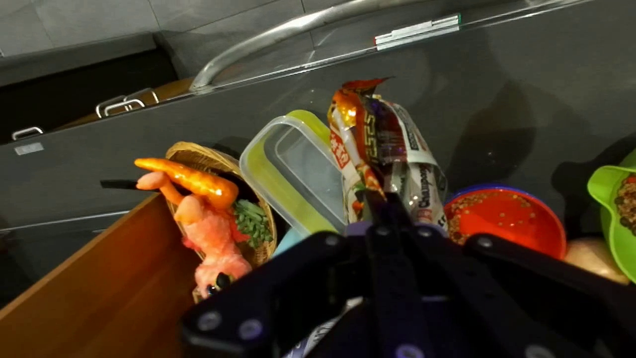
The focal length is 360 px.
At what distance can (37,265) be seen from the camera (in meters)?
0.85

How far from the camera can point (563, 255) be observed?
1.242 ft

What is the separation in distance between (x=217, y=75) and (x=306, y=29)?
0.17 metres

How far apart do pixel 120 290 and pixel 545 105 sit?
0.55 metres

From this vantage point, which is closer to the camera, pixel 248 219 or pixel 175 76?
pixel 248 219

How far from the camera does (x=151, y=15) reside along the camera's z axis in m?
1.40

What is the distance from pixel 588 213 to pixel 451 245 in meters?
0.41

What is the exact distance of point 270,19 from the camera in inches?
50.21

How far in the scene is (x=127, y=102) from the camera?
767 mm

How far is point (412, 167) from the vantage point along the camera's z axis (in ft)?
0.56

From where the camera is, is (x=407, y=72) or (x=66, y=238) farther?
(x=66, y=238)

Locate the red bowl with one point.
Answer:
[516, 238]

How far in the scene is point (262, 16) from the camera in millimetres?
1280

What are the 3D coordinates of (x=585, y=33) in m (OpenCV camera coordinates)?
(0.253, -0.138, 0.345)

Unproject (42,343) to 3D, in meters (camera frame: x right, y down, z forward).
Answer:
(-0.286, 0.171, 0.378)

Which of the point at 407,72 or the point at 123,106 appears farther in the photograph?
the point at 123,106

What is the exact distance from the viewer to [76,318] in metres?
0.41

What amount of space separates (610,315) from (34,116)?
1.24 metres
